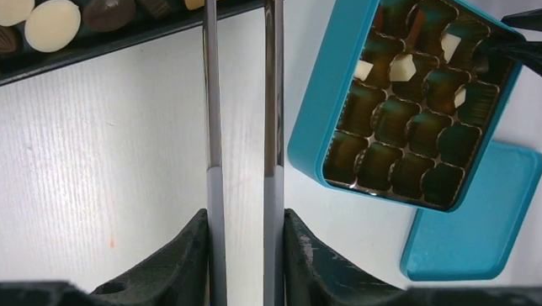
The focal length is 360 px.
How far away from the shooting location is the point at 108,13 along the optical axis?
0.811ft

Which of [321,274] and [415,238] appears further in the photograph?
[415,238]

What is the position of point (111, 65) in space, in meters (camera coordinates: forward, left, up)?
(0.272, 0.121, 0.067)

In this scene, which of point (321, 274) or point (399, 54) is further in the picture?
point (399, 54)

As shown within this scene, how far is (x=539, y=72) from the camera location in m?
0.348

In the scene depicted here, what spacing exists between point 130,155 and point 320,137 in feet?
0.512

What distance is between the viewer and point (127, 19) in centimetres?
25.3

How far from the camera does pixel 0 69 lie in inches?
9.06

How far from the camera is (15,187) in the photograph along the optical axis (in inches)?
10.40

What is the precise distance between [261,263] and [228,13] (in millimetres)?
239

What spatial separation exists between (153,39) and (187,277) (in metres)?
0.220

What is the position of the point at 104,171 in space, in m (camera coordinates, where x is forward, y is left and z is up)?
(0.288, 0.135, -0.015)

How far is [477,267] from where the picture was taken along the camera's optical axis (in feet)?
1.665

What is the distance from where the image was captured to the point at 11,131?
0.255 metres

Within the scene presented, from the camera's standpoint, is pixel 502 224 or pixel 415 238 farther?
pixel 502 224

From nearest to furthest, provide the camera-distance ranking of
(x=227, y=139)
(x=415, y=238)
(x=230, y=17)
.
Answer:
(x=230, y=17), (x=227, y=139), (x=415, y=238)

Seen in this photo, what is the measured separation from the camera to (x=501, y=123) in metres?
0.456

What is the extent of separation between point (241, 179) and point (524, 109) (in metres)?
0.371

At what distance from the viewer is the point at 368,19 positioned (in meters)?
0.285

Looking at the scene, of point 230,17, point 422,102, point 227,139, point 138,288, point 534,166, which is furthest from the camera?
point 534,166

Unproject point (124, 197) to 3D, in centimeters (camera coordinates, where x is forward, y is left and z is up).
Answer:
(29.9, 12.4, -3.8)

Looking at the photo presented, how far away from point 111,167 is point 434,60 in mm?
296

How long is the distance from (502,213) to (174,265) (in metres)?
0.534
